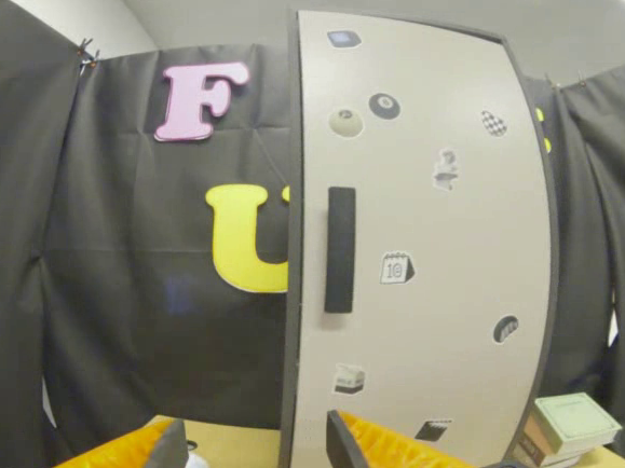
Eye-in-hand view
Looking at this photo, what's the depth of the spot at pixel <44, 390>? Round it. Close to 22 inches.
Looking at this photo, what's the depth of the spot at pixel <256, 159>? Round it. Close to 35 inches.
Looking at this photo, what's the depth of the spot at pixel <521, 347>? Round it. Close to 15 inches.
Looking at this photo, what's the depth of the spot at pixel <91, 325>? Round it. Close to 30 inches.
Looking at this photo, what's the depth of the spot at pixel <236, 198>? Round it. Close to 32 inches.
